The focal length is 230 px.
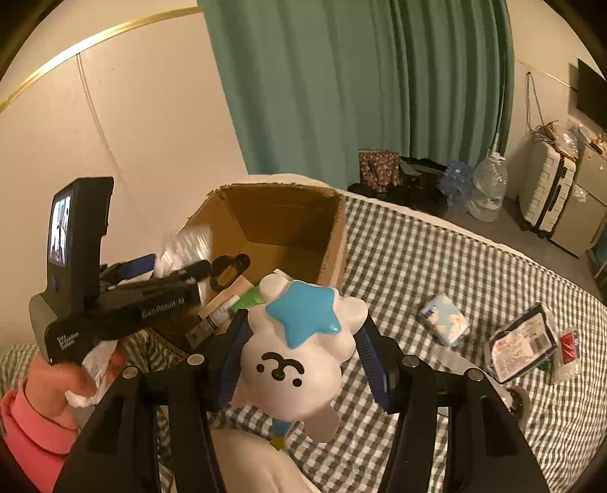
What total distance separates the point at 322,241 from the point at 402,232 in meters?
0.156

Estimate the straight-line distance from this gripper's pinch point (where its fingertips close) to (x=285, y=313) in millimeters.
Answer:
36

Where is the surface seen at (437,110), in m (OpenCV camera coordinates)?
(1.022, -1.094, 1.316)

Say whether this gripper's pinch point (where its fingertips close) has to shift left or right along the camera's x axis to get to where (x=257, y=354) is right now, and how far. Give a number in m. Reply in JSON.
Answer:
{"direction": "left", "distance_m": 0.020}

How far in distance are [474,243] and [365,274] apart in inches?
8.94

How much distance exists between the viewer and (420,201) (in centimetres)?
128.5

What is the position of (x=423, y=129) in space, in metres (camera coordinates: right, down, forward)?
(0.973, -1.000, 1.508)

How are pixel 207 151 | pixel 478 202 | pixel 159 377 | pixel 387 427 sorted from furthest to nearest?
1. pixel 478 202
2. pixel 207 151
3. pixel 387 427
4. pixel 159 377

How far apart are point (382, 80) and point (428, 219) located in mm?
1355

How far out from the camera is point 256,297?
293 mm

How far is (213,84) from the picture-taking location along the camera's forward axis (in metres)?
0.454

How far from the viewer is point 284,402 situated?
8.1cm

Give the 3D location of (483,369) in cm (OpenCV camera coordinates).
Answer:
(25.3, 16.1, 22.4)

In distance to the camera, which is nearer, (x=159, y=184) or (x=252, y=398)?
(x=252, y=398)

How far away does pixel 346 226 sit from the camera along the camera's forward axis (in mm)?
451

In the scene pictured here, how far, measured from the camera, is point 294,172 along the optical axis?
90.9 cm

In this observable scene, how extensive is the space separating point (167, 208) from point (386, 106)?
5.150ft

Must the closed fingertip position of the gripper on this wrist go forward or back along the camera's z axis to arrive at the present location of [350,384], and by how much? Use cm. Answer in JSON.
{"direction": "forward", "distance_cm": 13.9}

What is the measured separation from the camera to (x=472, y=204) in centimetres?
116.0

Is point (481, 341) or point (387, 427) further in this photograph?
point (481, 341)

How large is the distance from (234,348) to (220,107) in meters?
0.629

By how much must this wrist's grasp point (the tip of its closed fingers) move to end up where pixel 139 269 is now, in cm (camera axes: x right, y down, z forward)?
(-13.8, -2.4, 3.1)

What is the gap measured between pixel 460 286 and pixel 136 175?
68.2 cm

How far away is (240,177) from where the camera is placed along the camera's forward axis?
660 millimetres

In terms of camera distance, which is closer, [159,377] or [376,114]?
[159,377]

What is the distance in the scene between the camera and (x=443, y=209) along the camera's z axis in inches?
49.66

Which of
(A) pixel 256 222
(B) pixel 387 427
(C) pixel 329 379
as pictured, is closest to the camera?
(C) pixel 329 379
